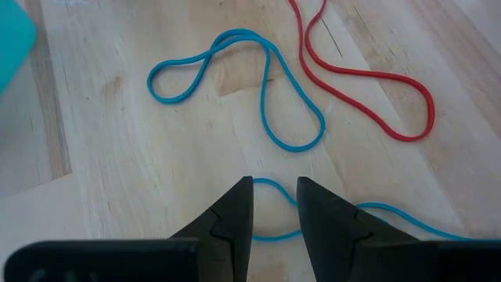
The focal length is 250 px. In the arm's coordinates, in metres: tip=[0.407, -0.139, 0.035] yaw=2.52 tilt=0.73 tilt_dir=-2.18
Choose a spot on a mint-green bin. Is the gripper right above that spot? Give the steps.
Mint-green bin: pixel (18, 30)
Going straight down, the gripper lands at: (273, 196)
Gap right in the picture ≈ -0.146 m
Gap up in the picture ≈ 0.091 m
Picture right, in the arm's axes = (cos(yaw), sin(yaw)) = (cos(2.52), sin(2.52)) = (-0.813, 0.582)
Picture up, in the arm's axes = (-sin(yaw), cos(yaw)) = (-0.582, -0.813)
Move = gap right · picture right + gap up · picture up = -0.146 · (-0.813, 0.582) + 0.091 · (-0.582, -0.813) = (0.066, -0.159) m
Target = tip + move = (0.407, -0.139) + (0.066, -0.159) = (0.473, -0.298) m
Distance to move = √(0.066² + (-0.159)²) = 0.172 m
Lined up (within 0.02 m)? 0.172 ≥ 0.02, so no
